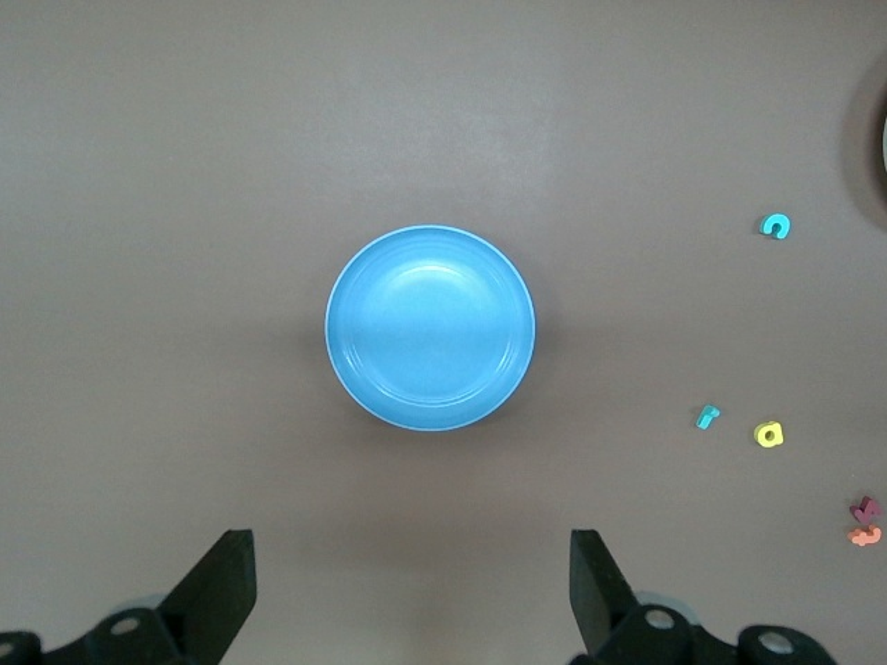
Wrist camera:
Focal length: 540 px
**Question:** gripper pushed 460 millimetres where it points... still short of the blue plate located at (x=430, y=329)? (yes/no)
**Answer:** no

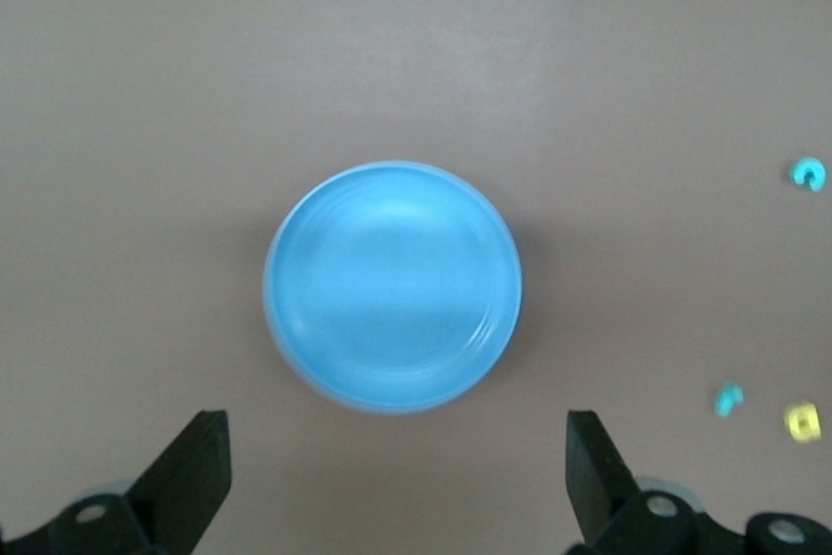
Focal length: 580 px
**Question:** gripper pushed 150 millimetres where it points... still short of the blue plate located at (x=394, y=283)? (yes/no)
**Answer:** yes

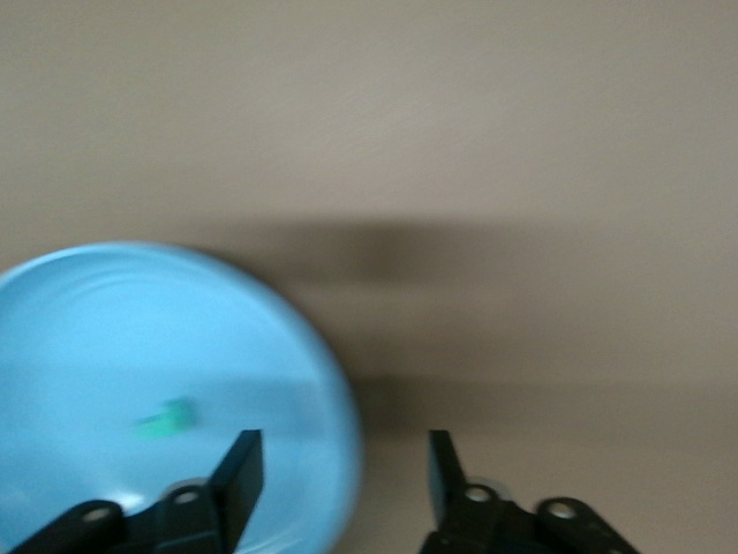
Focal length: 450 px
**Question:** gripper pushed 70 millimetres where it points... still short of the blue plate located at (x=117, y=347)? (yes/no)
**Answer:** no

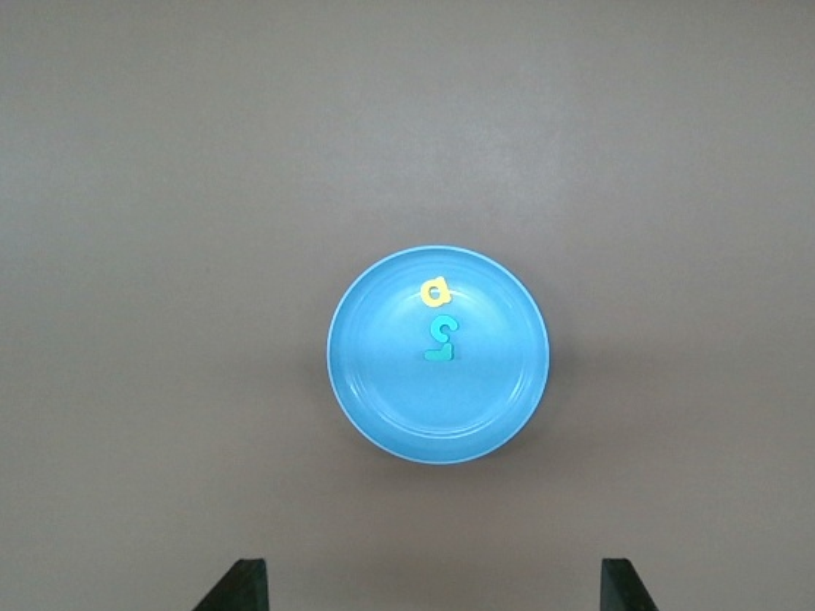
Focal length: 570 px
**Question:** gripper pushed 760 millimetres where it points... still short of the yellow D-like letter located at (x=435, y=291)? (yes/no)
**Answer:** no

